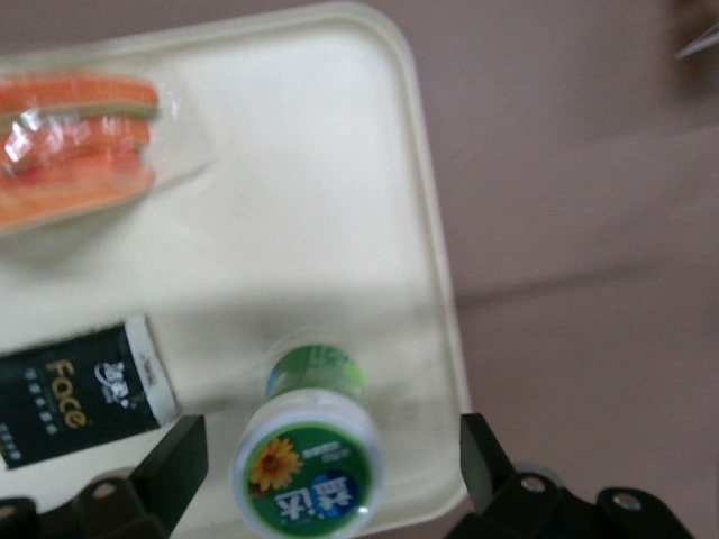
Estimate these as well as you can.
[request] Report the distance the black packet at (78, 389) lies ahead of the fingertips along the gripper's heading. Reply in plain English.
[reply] Approximately 4.1 cm.
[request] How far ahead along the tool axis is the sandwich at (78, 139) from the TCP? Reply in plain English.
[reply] Looks like 2.6 cm.
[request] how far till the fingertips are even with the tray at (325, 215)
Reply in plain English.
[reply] Estimated 7.8 cm.
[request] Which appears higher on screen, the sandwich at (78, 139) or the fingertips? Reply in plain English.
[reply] In the frame, the sandwich at (78, 139) appears higher than the fingertips.
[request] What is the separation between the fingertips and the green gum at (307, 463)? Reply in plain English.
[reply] 1.9 cm.
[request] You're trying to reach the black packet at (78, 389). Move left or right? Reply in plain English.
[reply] It's left for the black packet at (78, 389).
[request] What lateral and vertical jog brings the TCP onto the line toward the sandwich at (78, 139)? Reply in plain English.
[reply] Adjust 10.3 cm left and 10.2 cm up.
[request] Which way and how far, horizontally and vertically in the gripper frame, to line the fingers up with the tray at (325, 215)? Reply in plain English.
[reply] Move 1.1 cm left and 7.2 cm up.
